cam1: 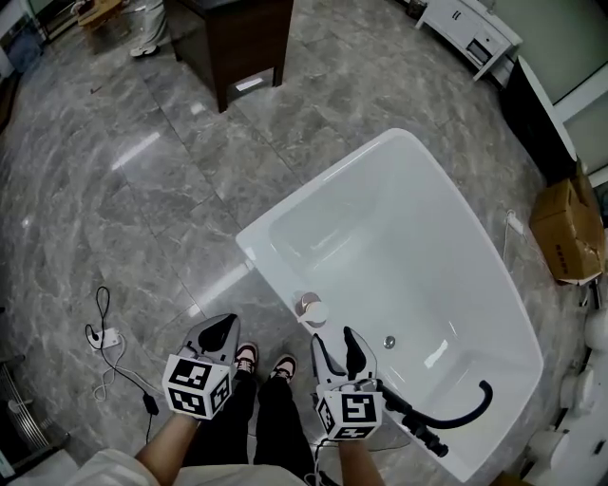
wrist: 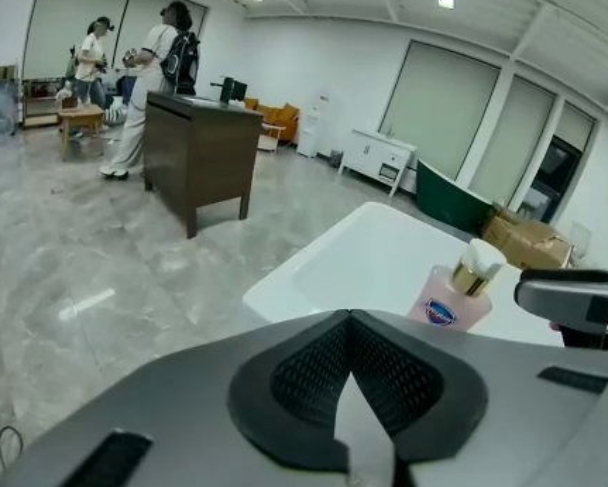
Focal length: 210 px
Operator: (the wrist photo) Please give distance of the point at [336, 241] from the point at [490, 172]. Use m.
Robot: 3.52 meters
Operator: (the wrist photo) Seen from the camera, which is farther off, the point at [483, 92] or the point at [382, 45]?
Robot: That would be the point at [382, 45].
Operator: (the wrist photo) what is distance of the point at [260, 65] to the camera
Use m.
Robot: About 3.85 meters.
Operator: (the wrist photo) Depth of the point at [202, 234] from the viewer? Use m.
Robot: I'd say 1.32 meters.
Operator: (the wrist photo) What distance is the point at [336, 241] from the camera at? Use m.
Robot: That's 0.57 meters.
